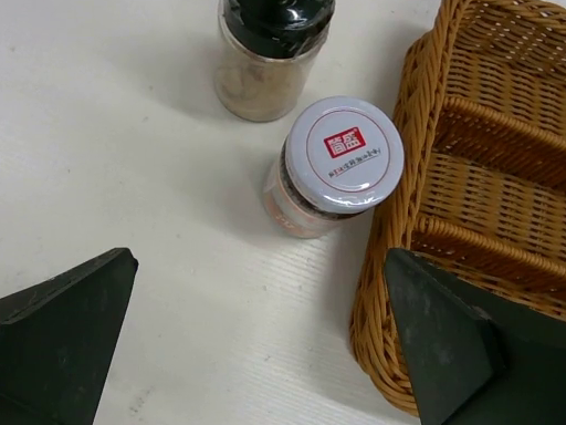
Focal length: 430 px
<question>If you measured straight from the black-cap jar at pixel x=275, y=29 to point x=472, y=125 with a ruler, what would you get? Reply in plain English.</question>
<answer>Estimated: 16cm.</answer>
<question>If you measured straight from the white-lid jar at pixel x=343, y=161 to point x=292, y=81 with a ruler, what would you get? Reply in plain English.</question>
<answer>Estimated: 8cm.</answer>
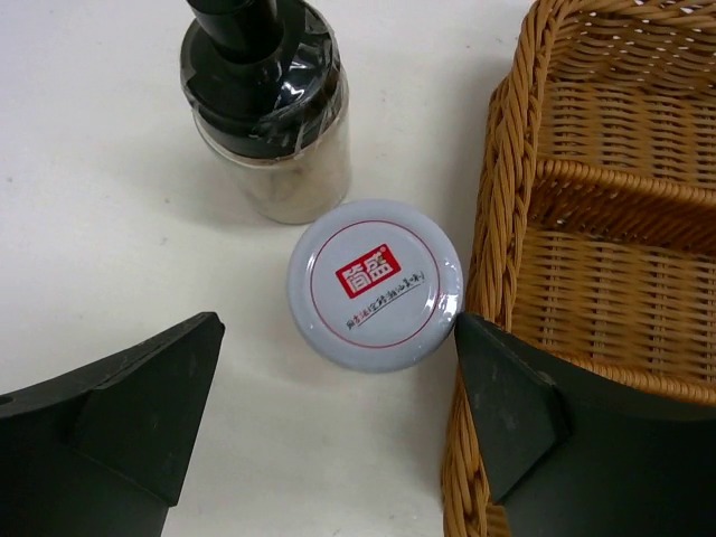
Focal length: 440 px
<question>If you measured straight from the white-lidded jar at pixel x=375, y=285 to point x=503, y=184 with a ruler, what would you get? Reply in plain English.</question>
<answer>Estimated: 8cm.</answer>
<question>If you measured straight from the black-capped jar at pixel x=266, y=106 to point x=144, y=505 with a ruler, what would you get? Reply in plain English.</question>
<answer>Estimated: 12cm.</answer>
